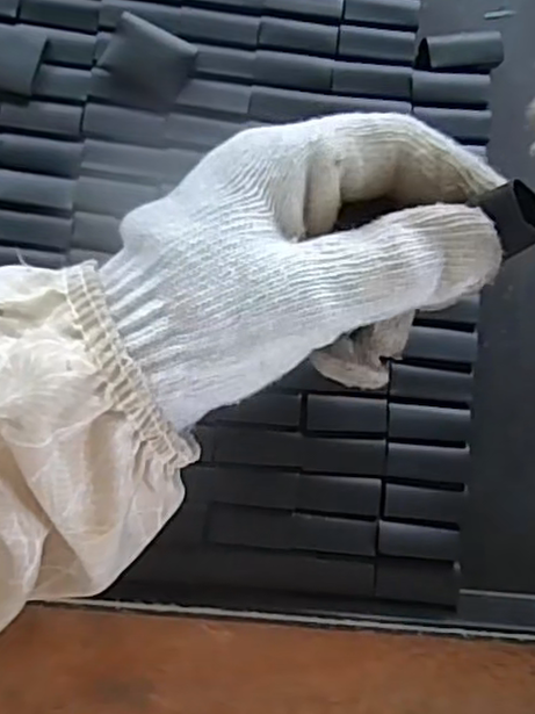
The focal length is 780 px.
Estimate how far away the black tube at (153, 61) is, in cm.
30.4
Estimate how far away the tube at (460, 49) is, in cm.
32.0
